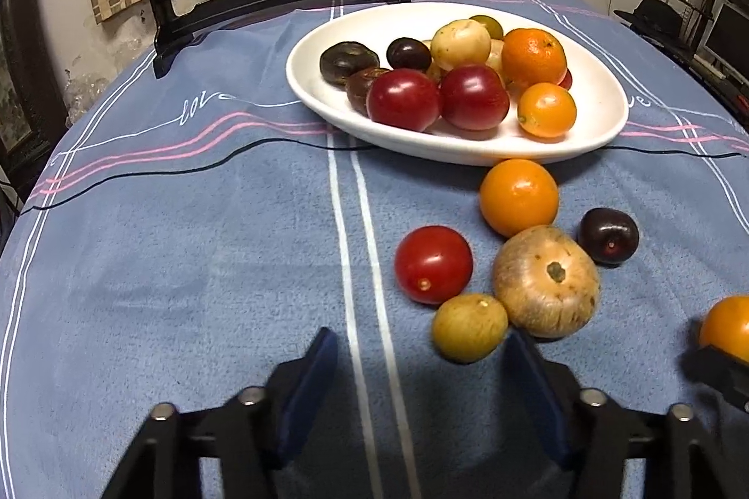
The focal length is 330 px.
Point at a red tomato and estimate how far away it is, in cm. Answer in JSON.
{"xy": [431, 259], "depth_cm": 11.9}
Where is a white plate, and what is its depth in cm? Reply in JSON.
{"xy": [600, 98], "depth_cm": 20.9}
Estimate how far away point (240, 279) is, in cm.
13.4
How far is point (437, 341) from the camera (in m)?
0.116
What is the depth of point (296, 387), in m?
0.077
